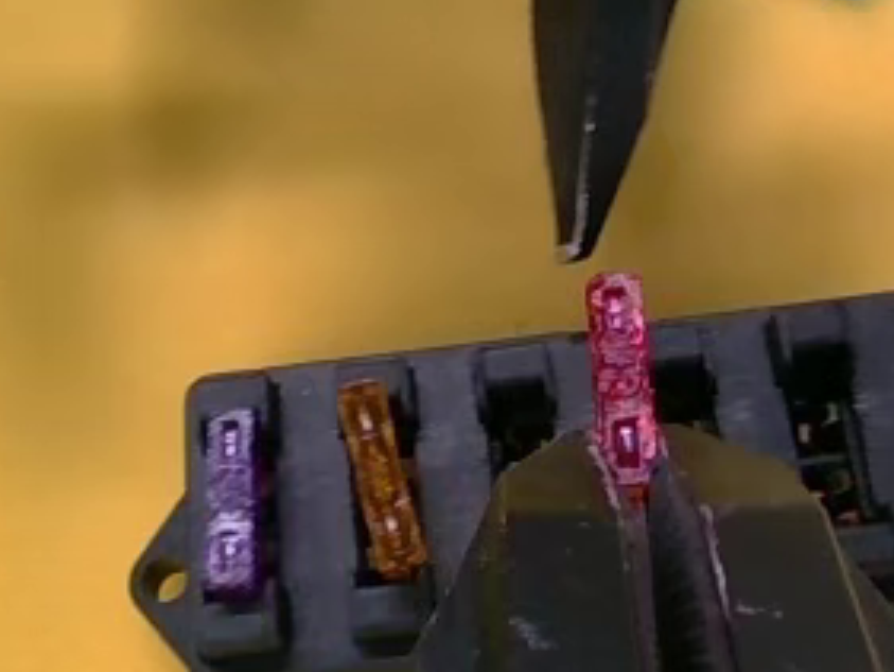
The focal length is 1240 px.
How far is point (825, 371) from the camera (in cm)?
13.4
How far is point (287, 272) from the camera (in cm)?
17.1
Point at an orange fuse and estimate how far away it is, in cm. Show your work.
Pixel: (399, 552)
Endpoints: (355, 385), (403, 576)
Span in the image = sqrt((403 - 355)^2 + (576 - 385)^2) = 197 px
Actual span ≈ 2.0 cm
Distance from the camera = focal length * actual span / span in the image = 1240 * 2.0 / 197 = 12.6 cm
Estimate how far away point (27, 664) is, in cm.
15.0
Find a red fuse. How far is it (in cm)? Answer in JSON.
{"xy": [618, 336], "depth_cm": 11.2}
